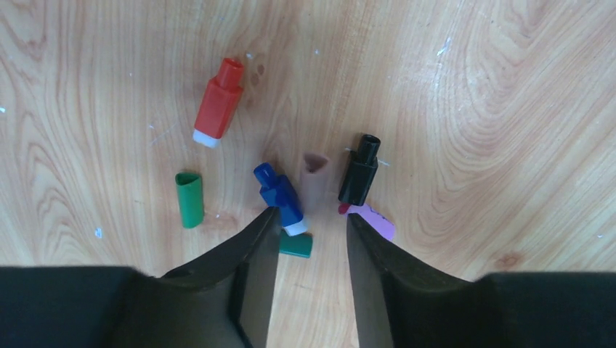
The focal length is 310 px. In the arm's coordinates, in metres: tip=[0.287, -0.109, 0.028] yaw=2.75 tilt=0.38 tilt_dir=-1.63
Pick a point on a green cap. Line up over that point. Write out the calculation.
Green cap: at (189, 199)
Spot straight below the gripper: (317, 195)
Offset right in the picture: about -0.066 m
Offset up in the picture: about -0.001 m
Picture right, in the arm's axes = (cos(yaw), sin(yaw)) = (cos(2.75), sin(2.75)) = (-0.924, 0.382)
Picture up, in the arm's axes = (-sin(yaw), cos(yaw)) = (-0.382, -0.924)
Move = offset right * picture right + offset up * picture up = -0.066 * (-0.924, 0.382) + (-0.001) * (-0.382, -0.924) = (0.061, -0.024) m
New position = tip + move = (0.287, -0.109) + (0.061, -0.024) = (0.348, -0.133) m
Length of the move = sqrt(0.061^2 + (-0.024)^2) = 0.066 m
Lined up to begin with (within 0.02 m)? 0.066 >= 0.02, so no
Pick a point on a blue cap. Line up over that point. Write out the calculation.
Blue cap: at (280, 197)
Spot straight below the gripper: (317, 195)
Offset right in the picture: about -0.017 m
Offset up in the picture: about 0.005 m
Picture right, in the arm's axes = (cos(yaw), sin(yaw)) = (cos(2.75), sin(2.75)) = (-0.924, 0.382)
Picture up, in the arm's axes = (-sin(yaw), cos(yaw)) = (-0.382, -0.924)
Move = offset right * picture right + offset up * picture up = -0.017 * (-0.924, 0.382) + 0.005 * (-0.382, -0.924) = (0.014, -0.011) m
New position = tip + move = (0.287, -0.109) + (0.014, -0.011) = (0.301, -0.120) m
Length of the move = sqrt(0.014^2 + (-0.011)^2) = 0.018 m
Lined up to begin with (within 0.02 m)? 0.018 < 0.02, so yes
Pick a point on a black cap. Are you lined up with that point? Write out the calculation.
Black cap: at (359, 170)
Spot straight below the gripper: (317, 195)
Offset right in the picture: about 0.020 m
Offset up in the picture: about 0.023 m
Picture right, in the arm's axes = (cos(yaw), sin(yaw)) = (cos(2.75), sin(2.75)) = (-0.924, 0.382)
Picture up, in the arm's axes = (-sin(yaw), cos(yaw)) = (-0.382, -0.924)
Move = offset right * picture right + offset up * picture up = 0.020 * (-0.924, 0.382) + 0.023 * (-0.382, -0.924) = (-0.027, -0.014) m
New position = tip + move = (0.287, -0.109) + (-0.027, -0.014) = (0.260, -0.123) m
Length of the move = sqrt((-0.027)^2 + (-0.014)^2) = 0.030 m
Lined up (within 0.02 m)? 0.030 >= 0.02, so no
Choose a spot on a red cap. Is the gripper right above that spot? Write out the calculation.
Red cap: at (219, 101)
Spot straight below the gripper: (317, 195)
Offset right in the picture: about -0.040 m
Offset up in the picture: about 0.053 m
Picture right, in the arm's axes = (cos(yaw), sin(yaw)) = (cos(2.75), sin(2.75)) = (-0.924, 0.382)
Picture up, in the arm's axes = (-sin(yaw), cos(yaw)) = (-0.382, -0.924)
Move = offset right * picture right + offset up * picture up = -0.040 * (-0.924, 0.382) + 0.053 * (-0.382, -0.924) = (0.017, -0.064) m
New position = tip + move = (0.287, -0.109) + (0.017, -0.064) = (0.304, -0.173) m
Length of the move = sqrt(0.017^2 + (-0.064)^2) = 0.066 m
Lined up (within 0.02 m)? 0.066 >= 0.02, so no
